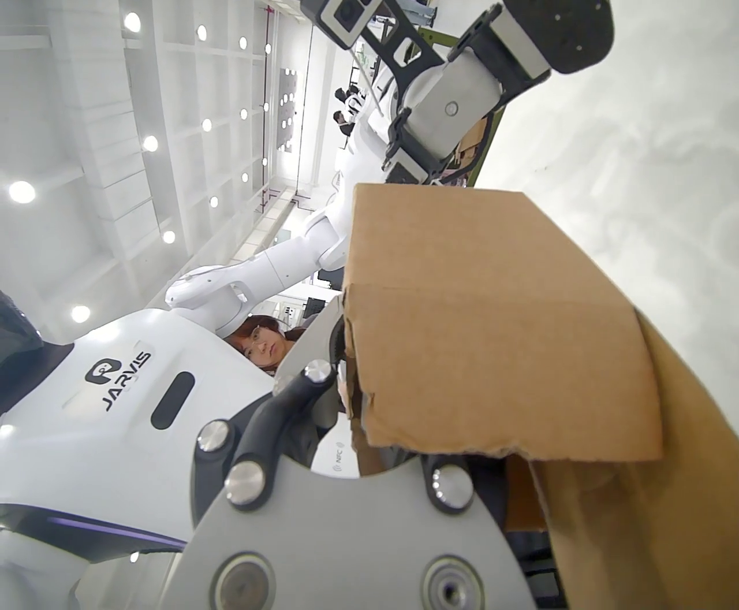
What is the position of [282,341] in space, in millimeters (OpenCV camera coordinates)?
(-282, 173, 975)

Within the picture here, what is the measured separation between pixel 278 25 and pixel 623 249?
8226 mm

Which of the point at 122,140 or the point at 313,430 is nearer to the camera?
the point at 313,430

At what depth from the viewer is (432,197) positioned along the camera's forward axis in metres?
0.12

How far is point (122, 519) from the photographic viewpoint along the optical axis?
0.805ft

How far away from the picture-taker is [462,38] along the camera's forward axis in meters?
0.15

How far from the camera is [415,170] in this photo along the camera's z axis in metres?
0.19

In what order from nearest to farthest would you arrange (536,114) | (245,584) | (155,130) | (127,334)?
(245,584) → (127,334) → (536,114) → (155,130)

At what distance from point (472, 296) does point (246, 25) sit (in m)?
7.55

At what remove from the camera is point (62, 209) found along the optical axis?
3.08 metres

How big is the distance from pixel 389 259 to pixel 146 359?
35.5cm

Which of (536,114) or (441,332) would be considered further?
(536,114)

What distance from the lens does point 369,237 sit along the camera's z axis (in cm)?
9.2

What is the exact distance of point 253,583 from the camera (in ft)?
0.15

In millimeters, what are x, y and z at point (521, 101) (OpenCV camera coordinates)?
(286, -342, 467)

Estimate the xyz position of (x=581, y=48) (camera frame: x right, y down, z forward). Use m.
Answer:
(0.104, -0.115, 0.116)

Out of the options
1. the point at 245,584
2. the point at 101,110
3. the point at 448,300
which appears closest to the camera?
the point at 245,584

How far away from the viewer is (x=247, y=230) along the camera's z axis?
20.886 feet

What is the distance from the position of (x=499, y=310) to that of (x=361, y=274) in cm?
3.8

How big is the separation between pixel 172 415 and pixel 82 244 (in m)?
4.69

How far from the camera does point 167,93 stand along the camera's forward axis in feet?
12.85

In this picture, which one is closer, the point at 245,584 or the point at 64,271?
the point at 245,584

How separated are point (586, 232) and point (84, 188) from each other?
4995 mm
